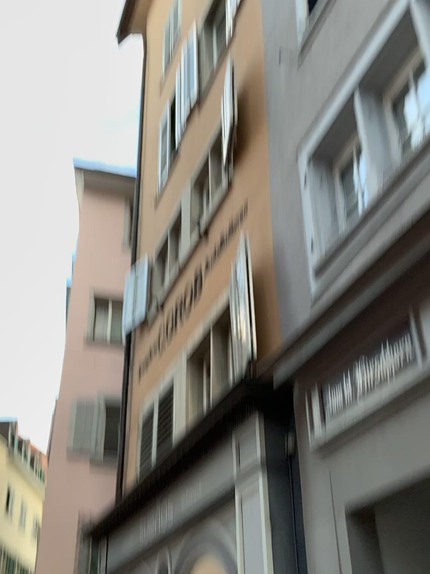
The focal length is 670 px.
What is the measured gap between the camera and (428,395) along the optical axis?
11.5ft

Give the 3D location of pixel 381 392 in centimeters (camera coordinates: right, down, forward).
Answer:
(96, 61, 383)

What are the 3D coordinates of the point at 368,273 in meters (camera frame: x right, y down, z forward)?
(0.83, -0.07, 3.58)

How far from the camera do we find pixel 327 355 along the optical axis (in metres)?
4.41

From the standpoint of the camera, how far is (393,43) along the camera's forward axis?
14.8ft

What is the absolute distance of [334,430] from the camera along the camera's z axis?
431cm

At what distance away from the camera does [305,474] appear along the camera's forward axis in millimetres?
4686

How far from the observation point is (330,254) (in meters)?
4.74

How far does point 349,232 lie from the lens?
14.7 feet

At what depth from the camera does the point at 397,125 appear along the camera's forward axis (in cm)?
462

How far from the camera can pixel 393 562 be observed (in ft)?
13.5

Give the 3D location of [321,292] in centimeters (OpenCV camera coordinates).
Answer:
(75, 4, 465)
